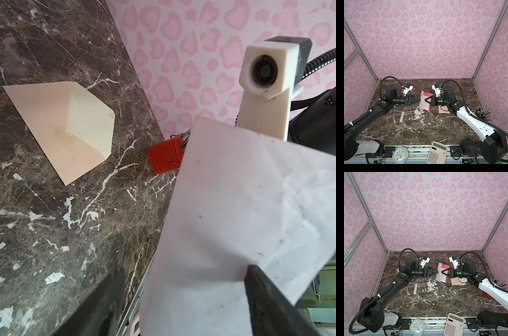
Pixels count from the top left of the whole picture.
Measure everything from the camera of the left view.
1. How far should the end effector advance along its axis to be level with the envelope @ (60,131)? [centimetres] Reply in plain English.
The envelope @ (60,131) lies ahead of the gripper tips, along the gripper axis, by 26.9cm.
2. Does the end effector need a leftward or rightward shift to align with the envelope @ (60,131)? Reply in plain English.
The envelope @ (60,131) is positioned to the gripper's left.
